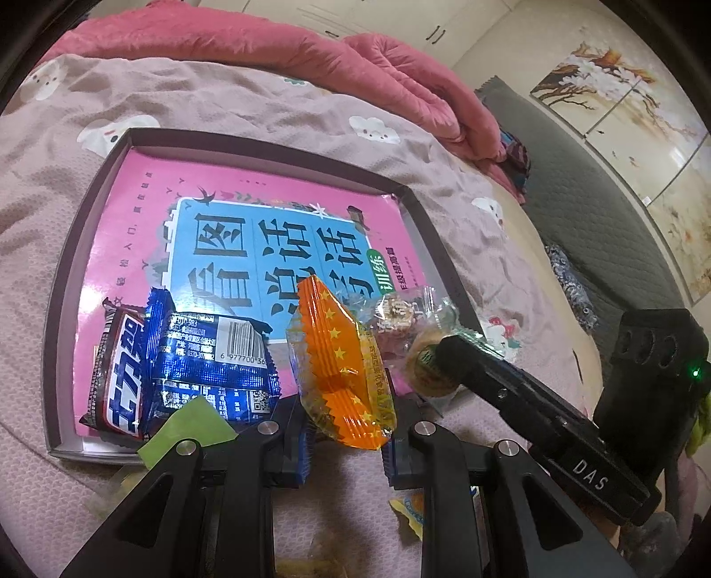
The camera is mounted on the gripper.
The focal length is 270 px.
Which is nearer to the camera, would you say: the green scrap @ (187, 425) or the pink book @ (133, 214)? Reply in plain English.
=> The green scrap sits closer.
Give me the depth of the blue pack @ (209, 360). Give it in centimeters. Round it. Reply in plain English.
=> I'd estimate 11 cm.
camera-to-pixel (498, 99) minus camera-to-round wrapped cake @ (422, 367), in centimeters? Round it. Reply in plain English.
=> Roughly 120 cm.
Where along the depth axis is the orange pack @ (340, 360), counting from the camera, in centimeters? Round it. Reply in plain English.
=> About 7 cm from the camera.
